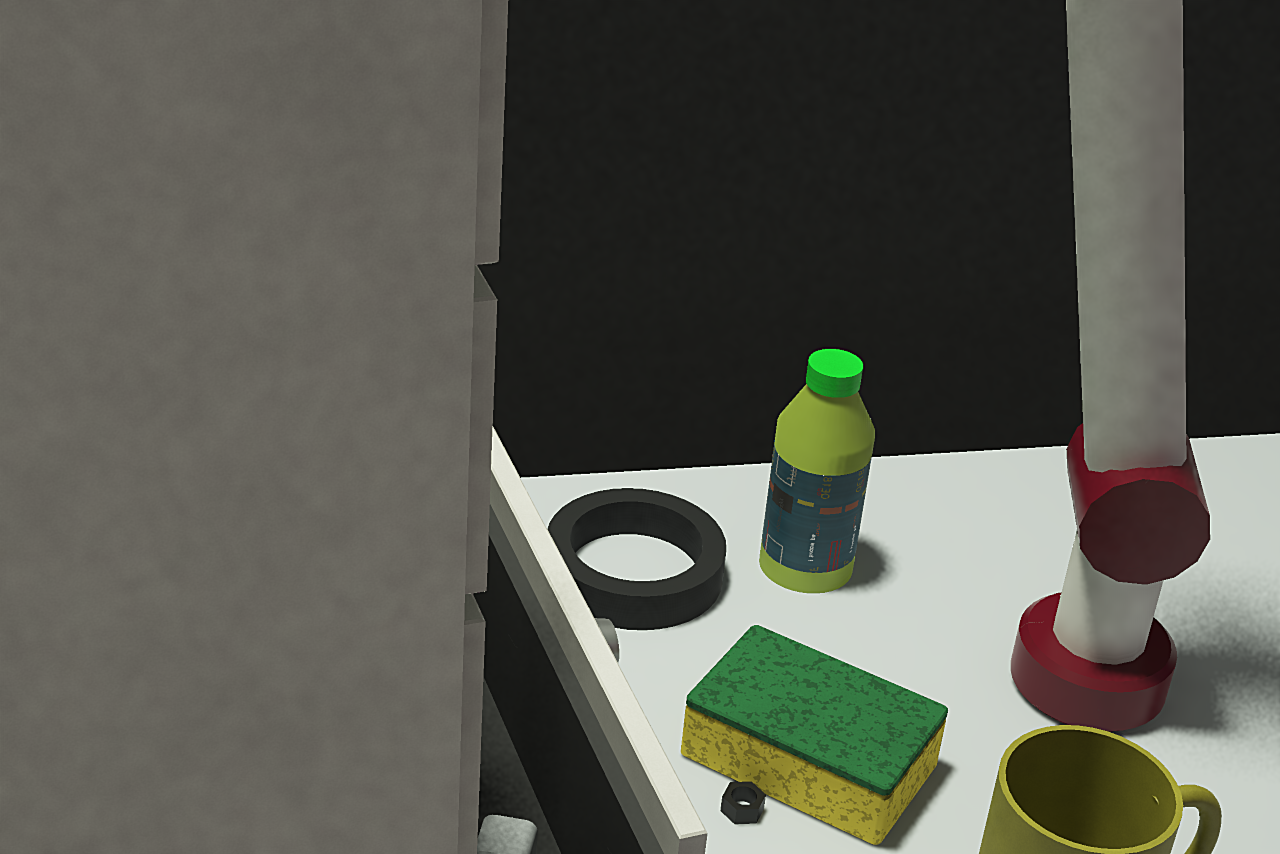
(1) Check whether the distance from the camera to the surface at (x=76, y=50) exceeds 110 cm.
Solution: No.
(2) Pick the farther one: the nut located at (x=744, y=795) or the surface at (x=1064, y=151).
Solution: The surface at (x=1064, y=151).
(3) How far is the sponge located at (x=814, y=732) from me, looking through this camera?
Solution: 95.3 cm.
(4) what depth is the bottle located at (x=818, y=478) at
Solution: 106.8 cm.
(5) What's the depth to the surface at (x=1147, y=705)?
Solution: 102.2 cm.
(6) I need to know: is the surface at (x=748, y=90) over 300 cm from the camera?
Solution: No.
